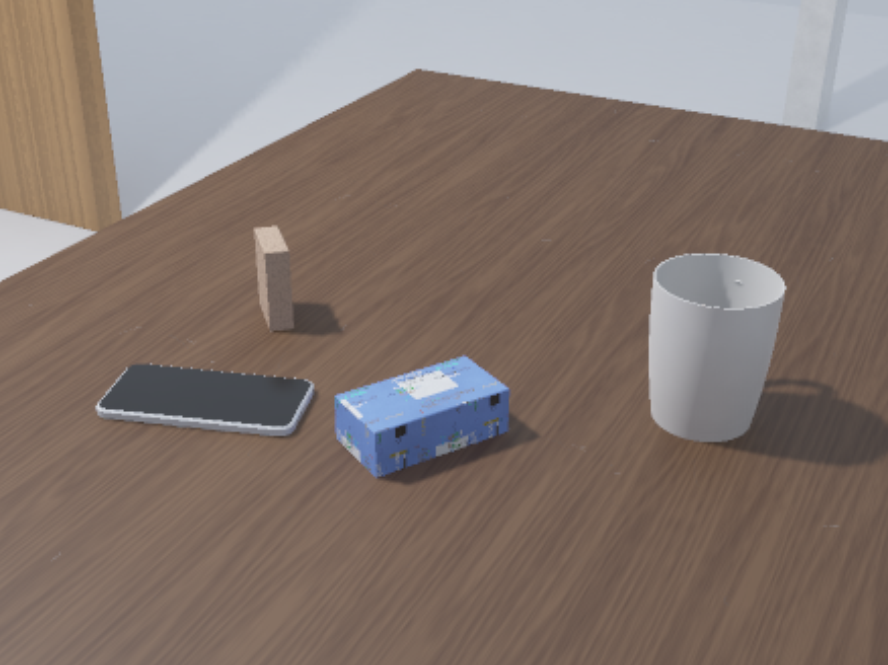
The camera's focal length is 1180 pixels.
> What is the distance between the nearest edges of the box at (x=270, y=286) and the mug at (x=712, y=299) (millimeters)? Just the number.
298
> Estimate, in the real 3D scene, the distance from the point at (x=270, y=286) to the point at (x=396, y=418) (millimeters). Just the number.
221
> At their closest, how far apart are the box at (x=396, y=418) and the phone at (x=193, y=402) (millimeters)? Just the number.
32
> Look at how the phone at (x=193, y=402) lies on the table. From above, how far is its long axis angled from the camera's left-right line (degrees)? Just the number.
10
